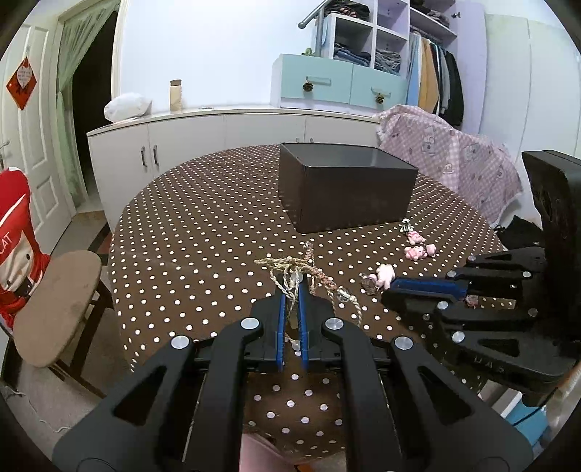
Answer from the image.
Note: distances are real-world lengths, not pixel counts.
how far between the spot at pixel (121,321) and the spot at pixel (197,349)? Straight-line distance, the spot at pixel (121,321) to the spot at pixel (197,349): 94 mm.
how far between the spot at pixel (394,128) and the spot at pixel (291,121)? Straight-line distance, the spot at pixel (394,128) to the spot at pixel (291,121): 528 mm.
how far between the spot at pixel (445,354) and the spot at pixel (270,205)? Straight-line distance, the spot at pixel (445,354) to the spot at pixel (270,205): 225 mm.
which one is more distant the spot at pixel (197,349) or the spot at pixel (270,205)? Ranking the spot at pixel (197,349) and the spot at pixel (270,205) by depth, the farther comes out as the spot at pixel (270,205).
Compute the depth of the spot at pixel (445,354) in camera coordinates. The spot at pixel (445,354) is at a depth of 80 mm.
